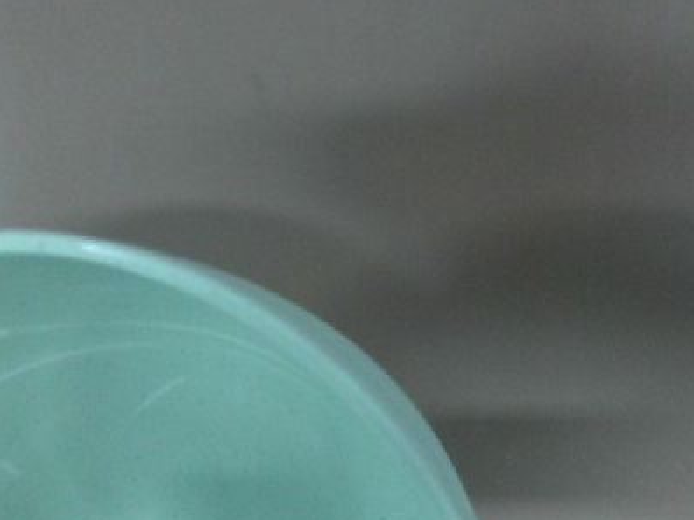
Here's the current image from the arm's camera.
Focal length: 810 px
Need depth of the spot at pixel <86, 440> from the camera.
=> Roughly 7.0 inches.
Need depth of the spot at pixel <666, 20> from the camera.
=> Roughly 8.4 inches.
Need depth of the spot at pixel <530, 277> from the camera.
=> Roughly 8.9 inches.
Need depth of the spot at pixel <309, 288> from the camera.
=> Roughly 9.3 inches.
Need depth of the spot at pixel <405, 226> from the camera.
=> Roughly 9.1 inches.
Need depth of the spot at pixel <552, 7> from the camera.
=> Roughly 8.6 inches.
